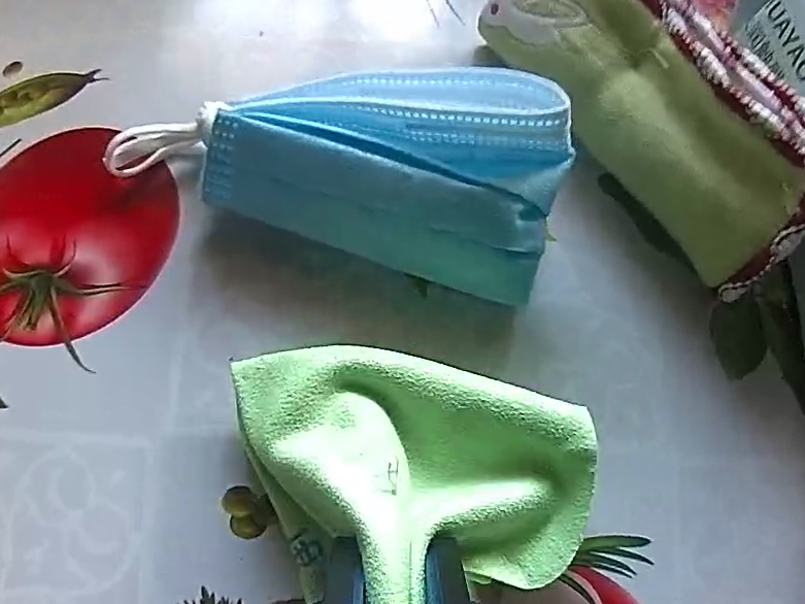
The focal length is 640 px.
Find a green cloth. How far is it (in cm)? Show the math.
Pixel: (389, 451)
Opposite edges: (299, 575), (593, 472)
Size in the image = √((593 − 299)² + (575 − 472)²) = 312 px
Real size ≈ 6.6 cm
Depth = focal length × real size / size in the image = 640 × 6.6 / 312 = 13.5 cm
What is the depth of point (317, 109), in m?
0.13
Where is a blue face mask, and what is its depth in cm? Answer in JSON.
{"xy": [429, 172], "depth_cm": 13.4}
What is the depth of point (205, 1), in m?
0.18
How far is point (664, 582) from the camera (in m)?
0.14
